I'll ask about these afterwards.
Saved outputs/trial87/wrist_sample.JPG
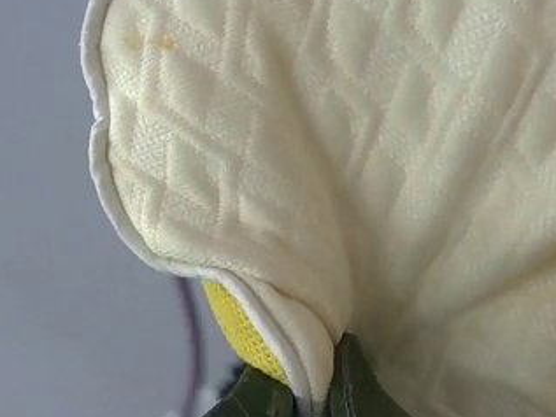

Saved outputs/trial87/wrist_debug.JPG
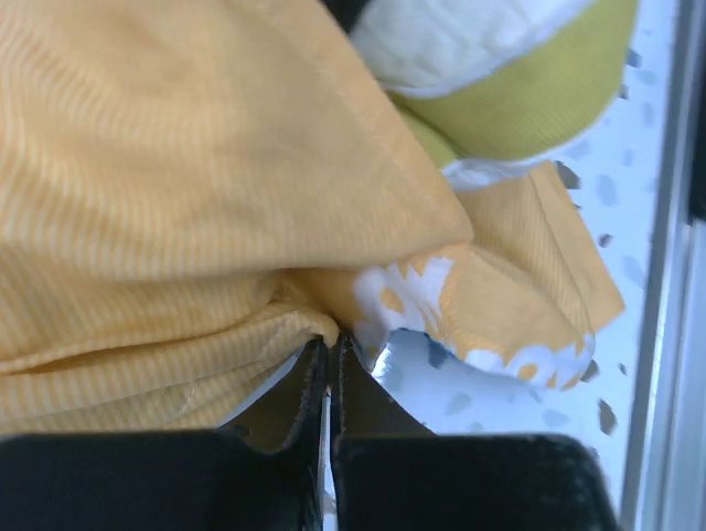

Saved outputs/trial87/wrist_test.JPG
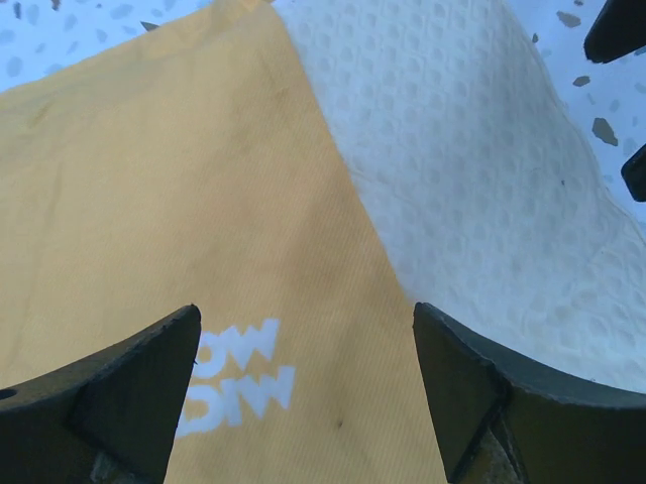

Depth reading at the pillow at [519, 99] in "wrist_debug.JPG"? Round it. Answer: 12 cm
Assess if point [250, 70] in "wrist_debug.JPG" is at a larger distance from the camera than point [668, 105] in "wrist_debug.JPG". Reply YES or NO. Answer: NO
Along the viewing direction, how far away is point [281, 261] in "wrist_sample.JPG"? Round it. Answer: 12 cm
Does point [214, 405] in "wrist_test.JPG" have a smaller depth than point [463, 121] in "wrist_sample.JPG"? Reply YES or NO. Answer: NO
